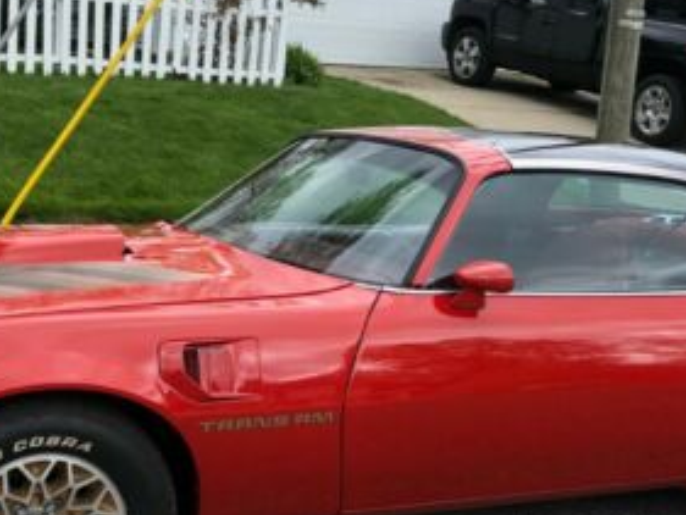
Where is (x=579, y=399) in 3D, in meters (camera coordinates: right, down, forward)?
(0.73, 0.44, 3.93)

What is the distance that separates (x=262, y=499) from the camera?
3535 mm

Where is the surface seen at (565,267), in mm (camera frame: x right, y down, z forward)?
(723, 34, 4151)

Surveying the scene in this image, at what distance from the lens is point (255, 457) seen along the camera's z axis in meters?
3.46

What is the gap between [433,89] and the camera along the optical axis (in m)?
17.1

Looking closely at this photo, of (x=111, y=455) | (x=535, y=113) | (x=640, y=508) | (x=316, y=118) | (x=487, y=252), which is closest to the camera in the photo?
(x=111, y=455)

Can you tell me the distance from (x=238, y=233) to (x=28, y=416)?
1.38 metres

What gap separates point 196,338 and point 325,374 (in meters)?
0.39

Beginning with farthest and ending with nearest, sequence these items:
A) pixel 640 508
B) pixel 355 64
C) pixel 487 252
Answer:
pixel 355 64 > pixel 640 508 > pixel 487 252

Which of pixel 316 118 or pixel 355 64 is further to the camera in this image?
pixel 355 64

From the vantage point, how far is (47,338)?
323 centimetres

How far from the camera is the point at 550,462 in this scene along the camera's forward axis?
156 inches

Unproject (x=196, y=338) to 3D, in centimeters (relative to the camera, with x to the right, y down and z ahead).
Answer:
(-40, 22, 341)

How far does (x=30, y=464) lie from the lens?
3.16m

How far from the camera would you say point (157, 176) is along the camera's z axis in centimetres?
1015

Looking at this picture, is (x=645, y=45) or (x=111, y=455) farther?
(x=645, y=45)

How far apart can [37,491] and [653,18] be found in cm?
1311

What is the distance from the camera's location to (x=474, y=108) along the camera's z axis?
51.6 ft

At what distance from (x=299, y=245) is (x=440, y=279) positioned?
52 cm

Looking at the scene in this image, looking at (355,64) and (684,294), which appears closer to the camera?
(684,294)

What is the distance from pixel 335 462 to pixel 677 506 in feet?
6.02

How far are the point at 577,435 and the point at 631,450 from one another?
0.24 m

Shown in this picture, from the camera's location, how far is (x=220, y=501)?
3478mm
